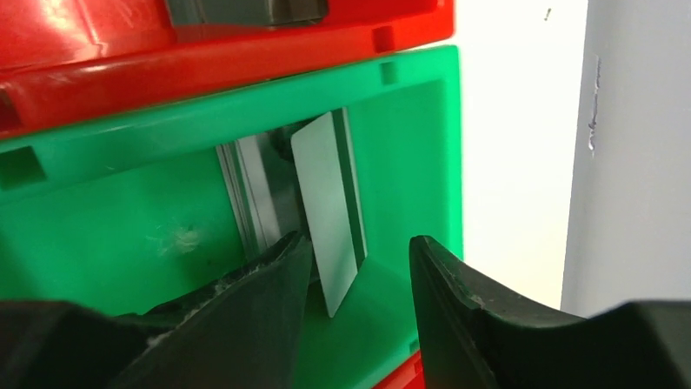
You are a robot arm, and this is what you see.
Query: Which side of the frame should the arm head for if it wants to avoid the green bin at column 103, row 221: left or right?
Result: right
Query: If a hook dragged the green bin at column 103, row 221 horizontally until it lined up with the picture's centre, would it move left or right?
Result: right
